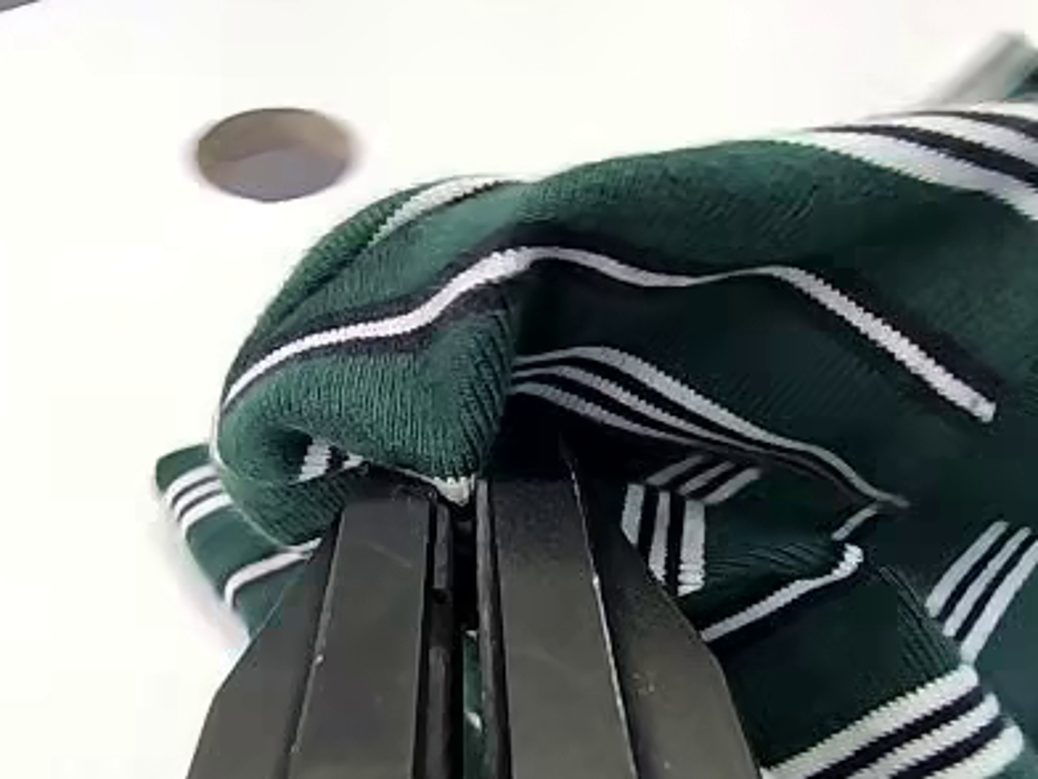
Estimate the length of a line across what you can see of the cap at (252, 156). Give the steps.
True size ≈ 5.9 cm
Edges: (191, 156), (358, 156)
Size in the image = 358 − 191 = 167 px
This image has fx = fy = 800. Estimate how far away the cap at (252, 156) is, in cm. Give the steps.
Distance from the camera = focal length × true size / size in the image = 800 × 5.9 / 167 = 28.3 cm
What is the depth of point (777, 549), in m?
0.100
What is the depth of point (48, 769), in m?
0.148
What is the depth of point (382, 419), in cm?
8.0
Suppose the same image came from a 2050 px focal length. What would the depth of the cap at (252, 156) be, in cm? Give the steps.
Distance from the camera = focal length × true size / size in the image = 2050 × 5.9 / 167 = 72.4 cm
